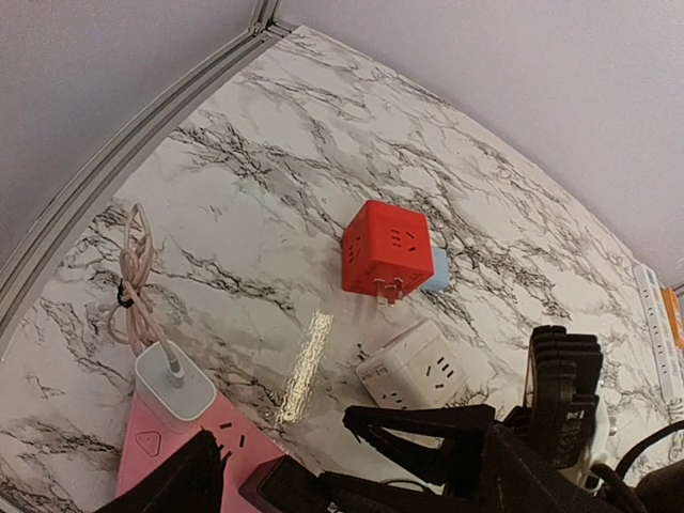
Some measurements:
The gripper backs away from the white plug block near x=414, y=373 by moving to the left.
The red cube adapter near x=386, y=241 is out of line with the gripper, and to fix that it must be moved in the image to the left.
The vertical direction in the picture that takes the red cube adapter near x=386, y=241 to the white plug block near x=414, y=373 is down.
